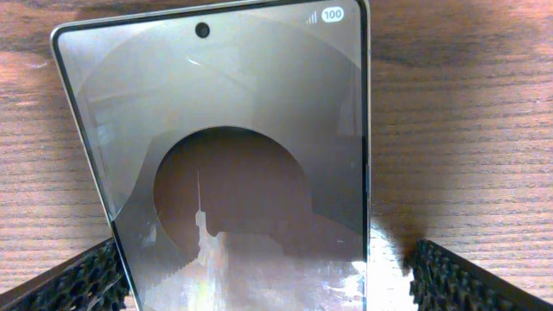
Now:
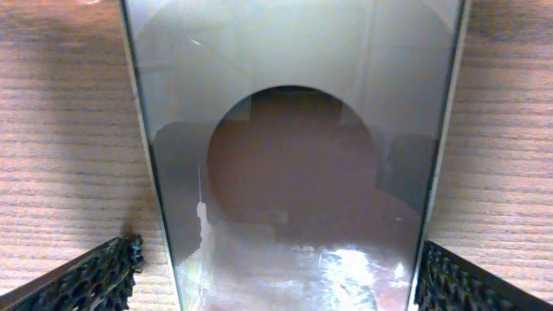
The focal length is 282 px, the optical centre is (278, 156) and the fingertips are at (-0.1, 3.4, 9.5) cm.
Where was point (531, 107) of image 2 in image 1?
[459, 124]
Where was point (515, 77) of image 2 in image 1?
[439, 98]
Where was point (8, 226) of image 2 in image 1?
out of view
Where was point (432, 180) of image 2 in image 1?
[366, 203]
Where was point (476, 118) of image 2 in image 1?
[408, 139]
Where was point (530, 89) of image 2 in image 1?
[454, 108]
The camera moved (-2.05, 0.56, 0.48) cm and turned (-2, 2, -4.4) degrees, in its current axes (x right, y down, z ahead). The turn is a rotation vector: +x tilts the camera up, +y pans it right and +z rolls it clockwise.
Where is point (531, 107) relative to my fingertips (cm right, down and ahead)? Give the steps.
Match in image 1: (459, 124)
Lens distortion: small
With the camera's turn undone = (459, 124) rotated by (2, -2, 4.4) degrees = (448, 128)
Disparity in x = 448 - 531 = -83 px
Pixels from centre = 448 - 278 = 170 px
Depth = (focal length * move right - pixels from centre * move ahead) / disparity = (282 * (-2.05) - 170 * 0.48) / (-83) = (-578.1 - 81.6) / (-83) = -659.7 / (-83) = 7.9 cm
Right of the camera = (x - centre x) * depth / focal length = (531 - 278) * 7.9 / 282 = 7.1 cm
Down from the camera = (y - centre y) * depth / focal length = (107 - 156) * 7.9 / 282 = -1.4 cm
From the fingertips = (right, down, depth) - fingertips = (7.1, -1.4, 7.9) - (-0.1, 3.4, 9.5) = (7.2, -4.8, -1.6) cm
If I closed now, would that point be between the fingertips? no
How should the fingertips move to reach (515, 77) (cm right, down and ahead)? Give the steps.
Match in image 1: (439, 98)
Lens distortion: small
With the camera's turn undone = (439, 98) rotated by (2, -2, 4.4) degrees = (432, 101)
Disparity in x = 432 - 515 = -83 px
Pixels from centre = 432 - 278 = 154 px
Depth = (focal length * move right - pixels from centre * move ahead) / disparity = (282 * (-2.05) - 154 * 0.48) / (-83) = (-578.1 - 73.92) / (-83) = -652.02 / (-83) = 7.9 cm
Right of the camera = (x - centre x) * depth / focal length = (515 - 278) * 7.9 / 282 = 6.6 cm
Down from the camera = (y - centre y) * depth / focal length = (77 - 156) * 7.9 / 282 = -2.2 cm
From the fingertips = (right, down, depth) - fingertips = (6.6, -2.2, 7.9) - (-0.1, 3.4, 9.5) = (6.7, -5.6, -1.6) cm
If I closed now, would that point be between the fingertips? no
